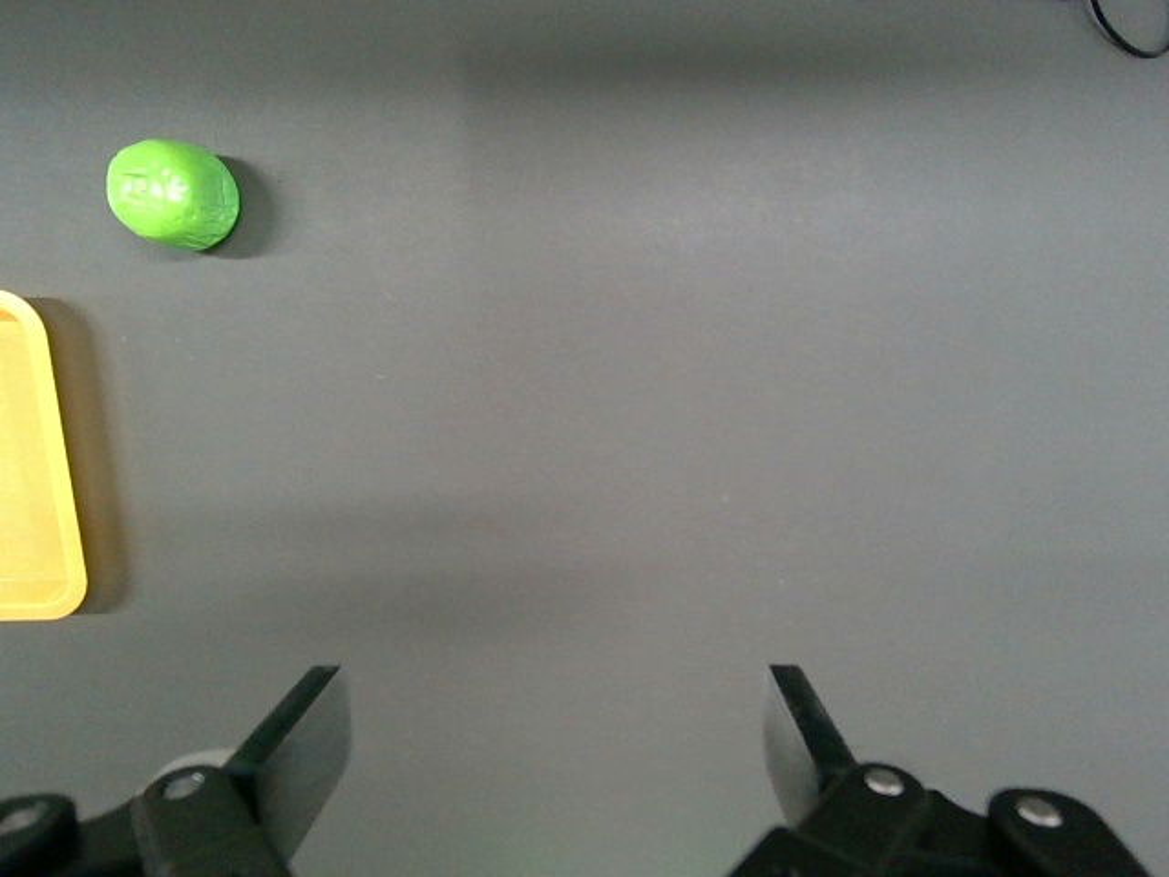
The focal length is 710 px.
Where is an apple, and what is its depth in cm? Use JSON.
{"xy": [174, 192], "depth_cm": 47.5}
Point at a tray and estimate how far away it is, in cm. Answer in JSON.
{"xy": [35, 474], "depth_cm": 57.3}
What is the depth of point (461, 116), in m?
0.518
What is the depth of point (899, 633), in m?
0.589
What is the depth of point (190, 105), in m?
0.520
